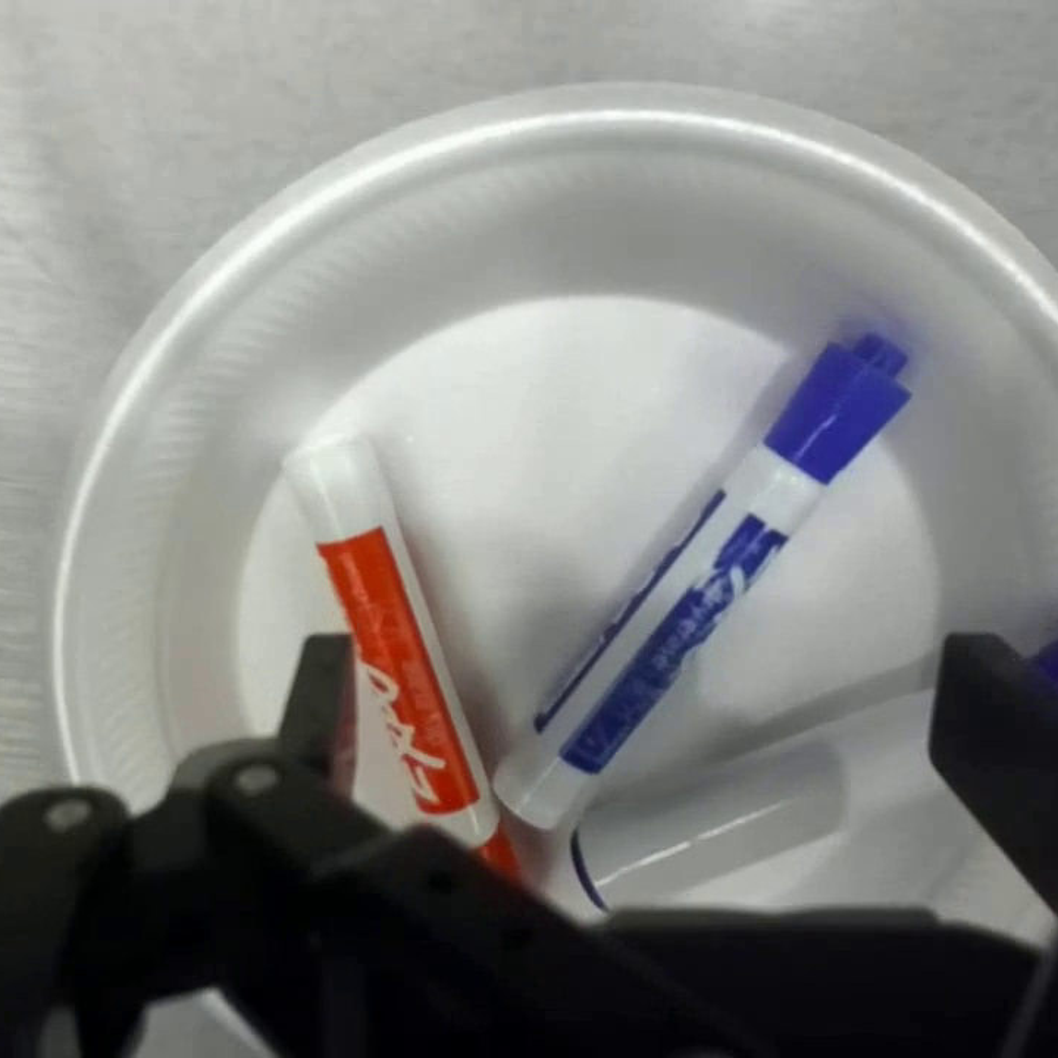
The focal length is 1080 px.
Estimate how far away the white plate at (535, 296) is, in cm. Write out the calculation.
Actual span ≈ 14.5 cm
Edges: (476, 107), (655, 768)
Span in pixels = √((655 − 476)² + (768 − 107)²) = 685 px
Depth = focal length × actual span / span in pixels = 1080 × 14.5 / 685 = 22.9 cm
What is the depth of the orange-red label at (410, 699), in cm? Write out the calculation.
Actual span ≈ 6.2 cm
Edges: (351, 538), (451, 811)
Span in pixels = √((451 − 351)² + (811 − 538)²) = 291 px
Depth = focal length × actual span / span in pixels = 1080 × 6.2 / 291 = 23.0 cm
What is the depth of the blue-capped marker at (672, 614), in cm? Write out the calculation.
Actual span ≈ 12.0 cm
Edges: (514, 811), (891, 343)
Span in pixels = √((891 − 514)² + (811 − 343)²) = 601 px
Depth = focal length × actual span / span in pixels = 1080 × 12.0 / 601 = 21.6 cm
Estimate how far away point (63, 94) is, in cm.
21.4
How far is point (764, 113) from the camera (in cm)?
18.8
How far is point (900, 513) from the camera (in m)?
0.23
